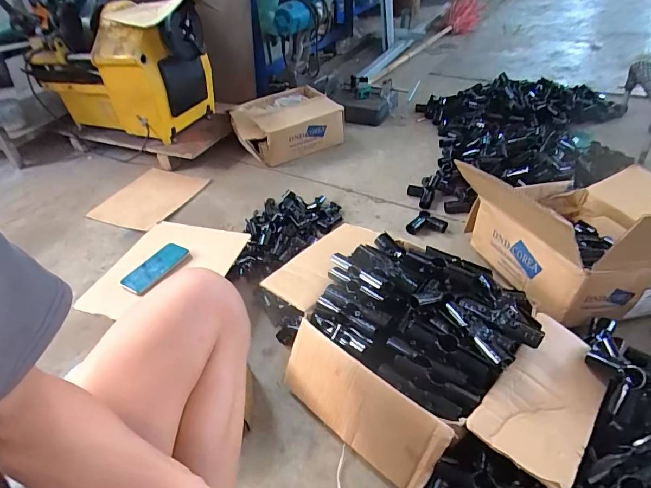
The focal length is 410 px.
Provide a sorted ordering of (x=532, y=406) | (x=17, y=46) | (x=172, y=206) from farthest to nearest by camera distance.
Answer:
(x=17, y=46), (x=172, y=206), (x=532, y=406)

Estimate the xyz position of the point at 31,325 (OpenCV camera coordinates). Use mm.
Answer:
(-218, 60, 302)

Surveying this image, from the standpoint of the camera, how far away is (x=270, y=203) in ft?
4.017

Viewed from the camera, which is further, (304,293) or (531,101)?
(531,101)

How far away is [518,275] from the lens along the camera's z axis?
891 mm

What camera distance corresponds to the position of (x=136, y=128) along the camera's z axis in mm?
1480

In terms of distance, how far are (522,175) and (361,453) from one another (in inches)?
32.61

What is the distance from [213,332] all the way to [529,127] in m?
1.215

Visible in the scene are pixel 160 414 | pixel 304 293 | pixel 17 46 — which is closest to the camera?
pixel 160 414

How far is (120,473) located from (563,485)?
51.4 cm

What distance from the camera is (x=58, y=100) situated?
5.132ft

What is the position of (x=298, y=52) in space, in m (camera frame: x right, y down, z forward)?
(-0.114, -0.817, 1.731)

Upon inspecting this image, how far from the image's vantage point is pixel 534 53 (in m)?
2.192

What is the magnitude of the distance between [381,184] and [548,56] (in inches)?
57.70

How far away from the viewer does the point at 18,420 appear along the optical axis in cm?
33.9

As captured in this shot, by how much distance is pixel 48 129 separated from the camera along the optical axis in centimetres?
163.7

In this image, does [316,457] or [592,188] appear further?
[592,188]

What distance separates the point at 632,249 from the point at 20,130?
2065 millimetres

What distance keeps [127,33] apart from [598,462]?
1.562m

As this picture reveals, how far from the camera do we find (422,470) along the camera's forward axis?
0.587 meters

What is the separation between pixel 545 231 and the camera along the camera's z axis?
77.0 cm

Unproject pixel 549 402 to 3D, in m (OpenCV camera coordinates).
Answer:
(0.331, 0.233, 0.599)

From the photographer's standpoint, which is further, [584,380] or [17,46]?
[17,46]
